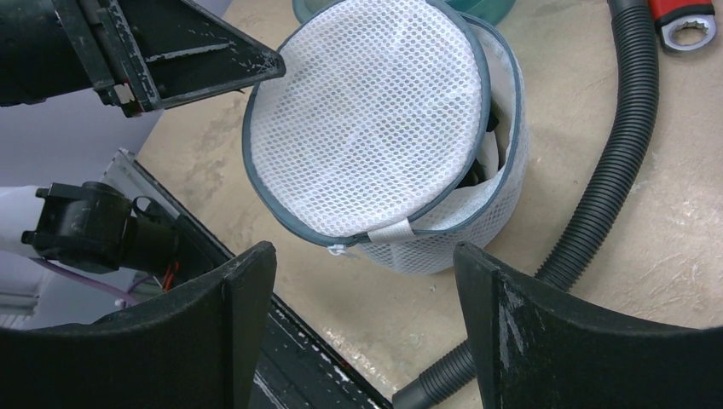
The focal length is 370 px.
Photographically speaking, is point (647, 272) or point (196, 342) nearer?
point (196, 342)

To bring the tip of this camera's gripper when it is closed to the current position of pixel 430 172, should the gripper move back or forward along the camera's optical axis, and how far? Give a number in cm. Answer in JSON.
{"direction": "forward", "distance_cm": 5.4}

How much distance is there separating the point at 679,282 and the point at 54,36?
38.3 centimetres

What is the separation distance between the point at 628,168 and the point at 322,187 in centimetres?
20.4

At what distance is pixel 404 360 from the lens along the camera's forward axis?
30.4 cm

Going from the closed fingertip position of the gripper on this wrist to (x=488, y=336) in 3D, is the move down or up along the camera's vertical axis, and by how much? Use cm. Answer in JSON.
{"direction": "down", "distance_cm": 2.2}

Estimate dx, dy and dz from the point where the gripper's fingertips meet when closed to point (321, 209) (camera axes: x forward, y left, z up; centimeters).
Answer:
(7.4, 2.6, 1.6)

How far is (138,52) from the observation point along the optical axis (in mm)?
186

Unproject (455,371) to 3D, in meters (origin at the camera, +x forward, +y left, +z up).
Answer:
(0.264, -0.062, -0.115)

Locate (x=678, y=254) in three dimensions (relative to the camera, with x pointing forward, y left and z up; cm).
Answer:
(23.7, -20.1, -2.8)

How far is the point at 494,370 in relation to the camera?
105mm

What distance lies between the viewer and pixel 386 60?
0.235m

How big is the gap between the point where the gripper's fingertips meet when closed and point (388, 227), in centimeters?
5.8

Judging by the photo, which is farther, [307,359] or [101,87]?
[307,359]

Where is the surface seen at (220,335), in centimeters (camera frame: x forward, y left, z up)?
(9.4, 3.8, -3.2)

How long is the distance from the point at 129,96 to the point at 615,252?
12.41 inches

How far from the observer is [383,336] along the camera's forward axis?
0.319 metres

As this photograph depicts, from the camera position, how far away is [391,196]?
209 mm

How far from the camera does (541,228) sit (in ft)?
0.929

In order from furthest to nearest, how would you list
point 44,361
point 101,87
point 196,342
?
point 101,87 → point 196,342 → point 44,361

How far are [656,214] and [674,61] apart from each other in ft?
0.394

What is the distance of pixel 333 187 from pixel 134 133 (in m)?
0.608

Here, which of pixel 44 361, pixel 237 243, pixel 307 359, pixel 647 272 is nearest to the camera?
pixel 44 361

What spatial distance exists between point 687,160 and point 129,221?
525 mm

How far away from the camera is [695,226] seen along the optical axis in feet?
0.780

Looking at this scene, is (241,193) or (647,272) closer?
(647,272)

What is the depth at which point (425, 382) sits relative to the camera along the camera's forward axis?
272mm
